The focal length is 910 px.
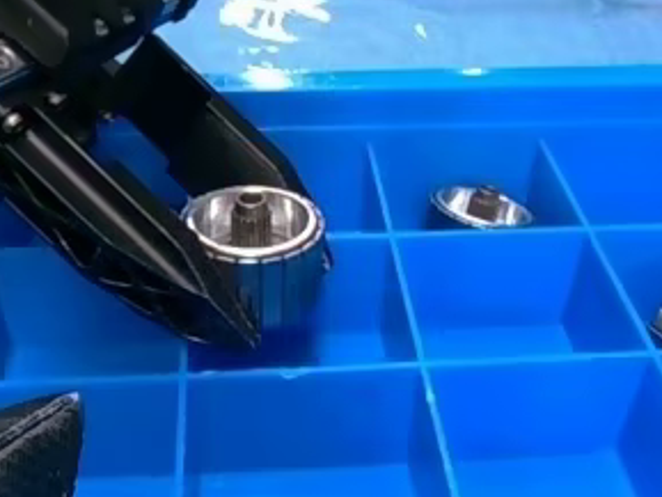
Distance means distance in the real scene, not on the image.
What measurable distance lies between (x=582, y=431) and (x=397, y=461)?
44 millimetres

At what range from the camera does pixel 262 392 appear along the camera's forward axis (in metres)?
0.193

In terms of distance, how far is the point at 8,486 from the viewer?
3.04 inches

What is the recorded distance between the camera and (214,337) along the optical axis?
0.670ft

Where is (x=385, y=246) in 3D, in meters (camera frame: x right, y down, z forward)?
(0.014, 0.000, 0.231)

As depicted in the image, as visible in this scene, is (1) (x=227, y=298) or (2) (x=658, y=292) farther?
(2) (x=658, y=292)

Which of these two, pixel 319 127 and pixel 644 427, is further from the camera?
pixel 319 127

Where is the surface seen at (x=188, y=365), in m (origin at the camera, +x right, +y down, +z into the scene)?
(-0.034, 0.029, 0.216)

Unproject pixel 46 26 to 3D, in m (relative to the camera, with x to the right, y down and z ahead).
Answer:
(-0.062, -0.048, 0.197)

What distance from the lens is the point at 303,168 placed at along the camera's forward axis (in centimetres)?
26.6

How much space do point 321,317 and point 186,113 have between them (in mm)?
65

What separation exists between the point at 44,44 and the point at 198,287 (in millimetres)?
62

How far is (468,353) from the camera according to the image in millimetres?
236

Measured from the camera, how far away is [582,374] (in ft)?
0.660

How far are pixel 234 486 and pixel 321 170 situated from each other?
0.103 m

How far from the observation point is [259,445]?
0.201 meters

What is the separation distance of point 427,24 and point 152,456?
0.965 ft

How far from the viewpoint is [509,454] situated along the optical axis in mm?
210

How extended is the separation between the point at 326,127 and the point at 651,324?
0.103 metres

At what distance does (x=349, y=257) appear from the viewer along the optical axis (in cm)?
23.2

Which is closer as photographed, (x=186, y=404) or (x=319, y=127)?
(x=186, y=404)
